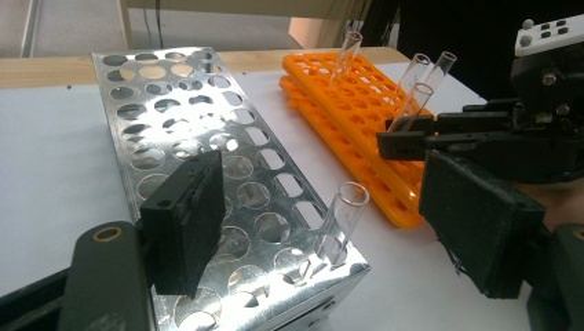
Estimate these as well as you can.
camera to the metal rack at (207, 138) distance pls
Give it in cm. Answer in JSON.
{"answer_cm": 19.4}
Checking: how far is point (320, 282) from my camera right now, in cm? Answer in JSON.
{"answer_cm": 14.3}
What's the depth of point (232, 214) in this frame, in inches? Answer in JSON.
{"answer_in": 6.2}
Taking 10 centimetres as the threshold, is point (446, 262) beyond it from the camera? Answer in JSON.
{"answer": true}
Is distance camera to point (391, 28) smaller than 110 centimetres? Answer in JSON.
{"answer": false}
